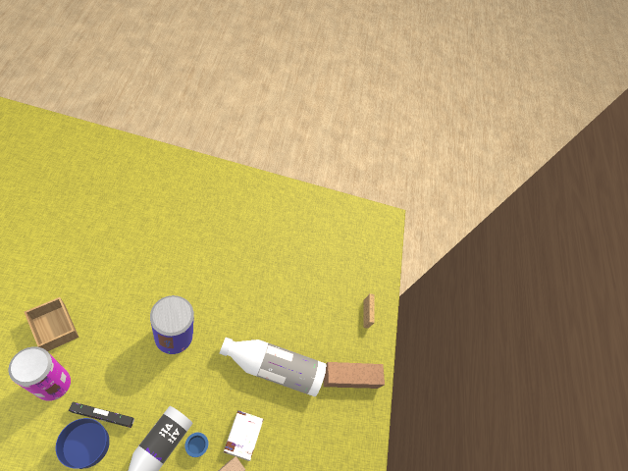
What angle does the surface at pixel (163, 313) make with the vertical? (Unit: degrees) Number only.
90
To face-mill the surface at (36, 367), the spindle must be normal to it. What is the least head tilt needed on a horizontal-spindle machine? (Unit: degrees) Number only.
90
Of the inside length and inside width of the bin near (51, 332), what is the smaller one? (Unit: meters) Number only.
0.050
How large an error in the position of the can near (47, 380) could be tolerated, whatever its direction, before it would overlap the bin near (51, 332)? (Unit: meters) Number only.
0.028
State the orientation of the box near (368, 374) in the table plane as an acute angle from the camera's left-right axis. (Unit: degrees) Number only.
1
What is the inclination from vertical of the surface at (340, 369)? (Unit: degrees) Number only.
90
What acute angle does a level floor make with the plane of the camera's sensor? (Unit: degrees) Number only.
31
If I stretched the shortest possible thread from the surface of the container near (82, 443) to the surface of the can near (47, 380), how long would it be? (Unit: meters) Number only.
0.053
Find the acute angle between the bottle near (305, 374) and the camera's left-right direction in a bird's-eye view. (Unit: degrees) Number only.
16
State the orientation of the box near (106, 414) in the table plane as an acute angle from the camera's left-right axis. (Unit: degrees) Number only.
12
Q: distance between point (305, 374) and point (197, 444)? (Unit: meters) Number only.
0.206
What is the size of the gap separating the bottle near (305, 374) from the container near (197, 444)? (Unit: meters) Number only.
0.117
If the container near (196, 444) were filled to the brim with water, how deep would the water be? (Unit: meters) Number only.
0.018
